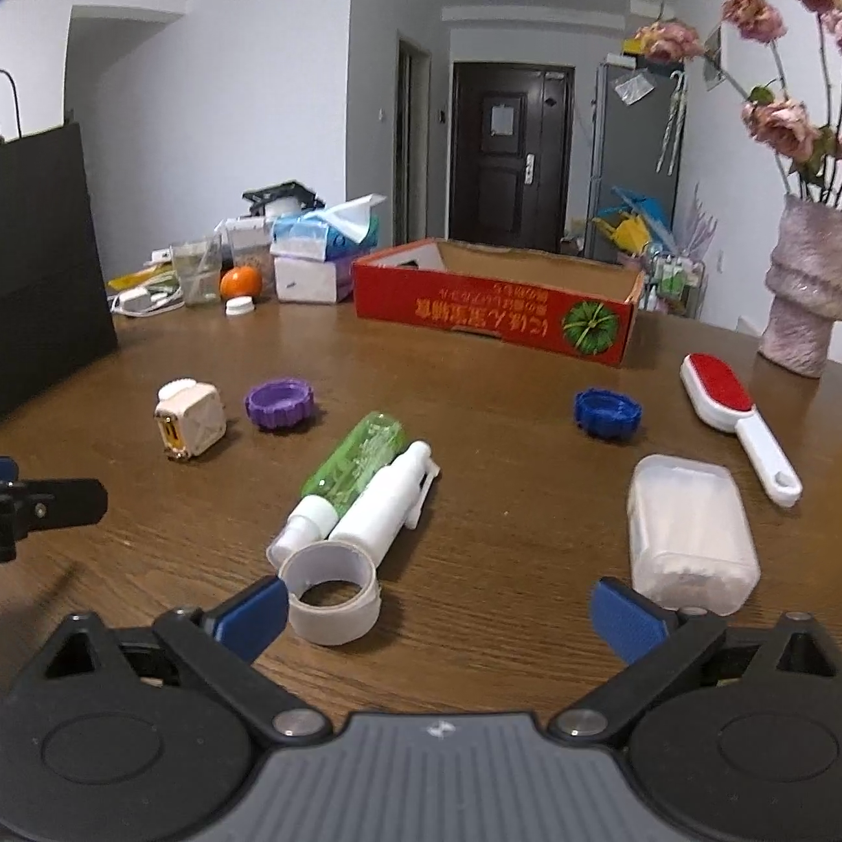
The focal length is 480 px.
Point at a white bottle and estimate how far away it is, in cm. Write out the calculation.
Position in the image: (392, 498)
Edge pixels: (368, 484), (418, 522)
Span in the image = sqrt((418 - 368)^2 + (522 - 484)^2) = 63 px
Real span ≈ 3.6 cm
Distance from the camera = focal length * real span / span in the image = 480 * 3.6 / 63 = 27.4 cm
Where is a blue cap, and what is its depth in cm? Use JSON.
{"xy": [604, 413], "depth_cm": 36.2}
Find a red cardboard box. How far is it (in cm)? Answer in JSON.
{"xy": [550, 302], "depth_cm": 47.0}
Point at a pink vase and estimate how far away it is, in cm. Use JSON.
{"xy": [809, 279], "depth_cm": 45.2}
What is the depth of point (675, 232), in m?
2.42
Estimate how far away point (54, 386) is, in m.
0.44
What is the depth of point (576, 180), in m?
4.00
